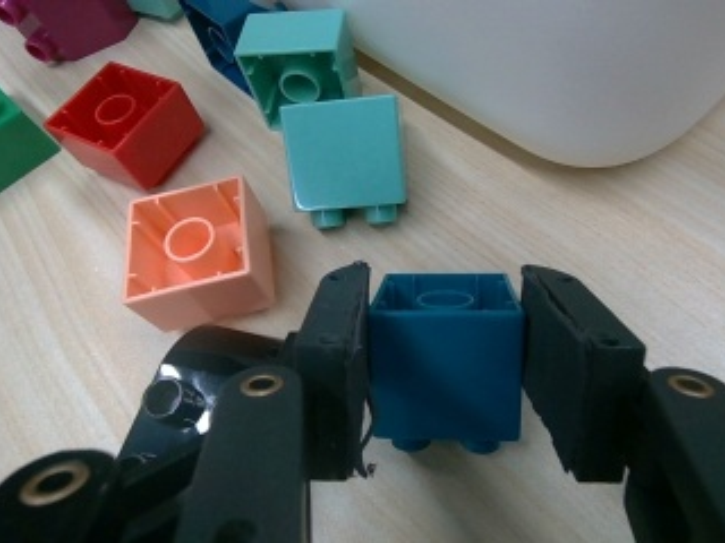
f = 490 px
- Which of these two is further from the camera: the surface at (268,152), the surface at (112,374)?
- The surface at (268,152).
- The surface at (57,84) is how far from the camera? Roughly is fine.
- 207 mm.
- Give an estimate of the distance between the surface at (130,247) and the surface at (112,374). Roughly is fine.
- 37 mm.
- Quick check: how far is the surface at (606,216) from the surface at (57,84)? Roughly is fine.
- 213 mm.
